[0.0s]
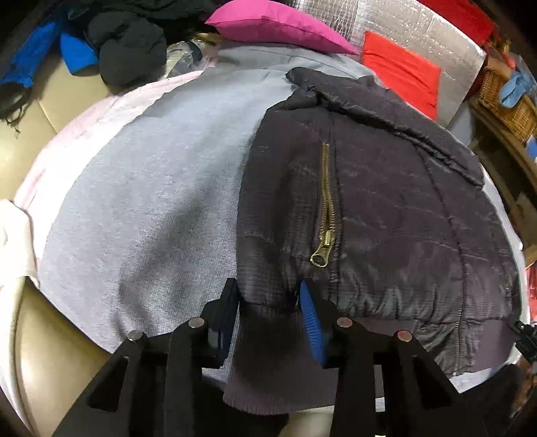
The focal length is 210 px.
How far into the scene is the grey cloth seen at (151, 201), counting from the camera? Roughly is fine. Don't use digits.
fifteen centimetres
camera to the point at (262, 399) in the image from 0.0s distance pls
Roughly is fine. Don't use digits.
eight centimetres
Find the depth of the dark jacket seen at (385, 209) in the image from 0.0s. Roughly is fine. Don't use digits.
sixteen centimetres
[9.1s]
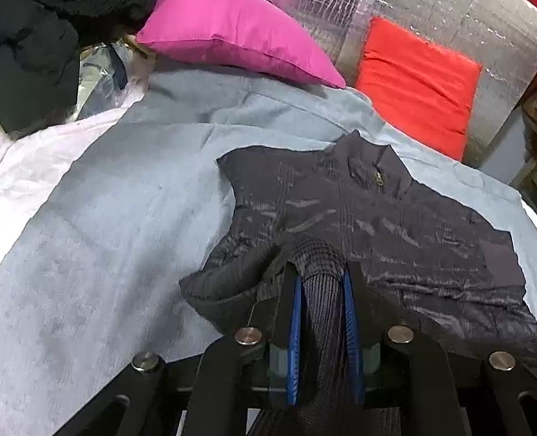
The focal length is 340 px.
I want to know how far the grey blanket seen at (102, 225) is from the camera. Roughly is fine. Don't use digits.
thirty-five centimetres
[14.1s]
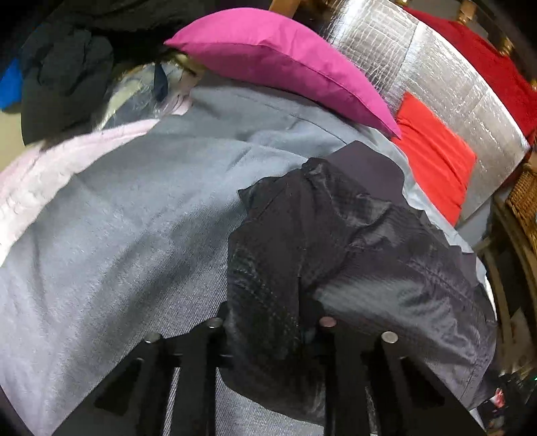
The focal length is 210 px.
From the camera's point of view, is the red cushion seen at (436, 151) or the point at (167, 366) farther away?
the red cushion seen at (436, 151)
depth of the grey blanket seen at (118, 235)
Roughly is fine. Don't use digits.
fourteen centimetres
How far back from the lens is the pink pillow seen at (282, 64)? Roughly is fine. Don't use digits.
twenty-two centimetres
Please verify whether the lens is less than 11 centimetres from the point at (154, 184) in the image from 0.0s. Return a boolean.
false
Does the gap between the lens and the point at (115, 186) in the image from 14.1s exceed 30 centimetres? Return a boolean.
false
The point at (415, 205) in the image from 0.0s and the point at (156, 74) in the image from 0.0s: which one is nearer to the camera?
the point at (415, 205) in the image from 0.0s
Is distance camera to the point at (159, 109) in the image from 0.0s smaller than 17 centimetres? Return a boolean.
false
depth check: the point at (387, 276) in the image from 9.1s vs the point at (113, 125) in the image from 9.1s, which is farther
the point at (113, 125) in the image from 9.1s
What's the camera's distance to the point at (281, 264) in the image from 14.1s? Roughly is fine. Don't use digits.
twelve centimetres
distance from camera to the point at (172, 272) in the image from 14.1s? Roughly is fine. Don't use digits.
fourteen centimetres
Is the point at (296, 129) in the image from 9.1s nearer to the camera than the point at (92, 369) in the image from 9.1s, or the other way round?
the point at (92, 369) in the image from 9.1s
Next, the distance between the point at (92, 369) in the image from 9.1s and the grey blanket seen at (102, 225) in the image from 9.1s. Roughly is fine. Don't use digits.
seventeen centimetres
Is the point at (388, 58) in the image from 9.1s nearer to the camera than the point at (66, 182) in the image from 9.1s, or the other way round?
the point at (66, 182) in the image from 9.1s
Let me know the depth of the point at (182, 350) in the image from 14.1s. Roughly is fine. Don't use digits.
seven centimetres
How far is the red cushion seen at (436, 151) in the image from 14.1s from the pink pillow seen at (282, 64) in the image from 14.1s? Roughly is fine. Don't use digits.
sixty centimetres
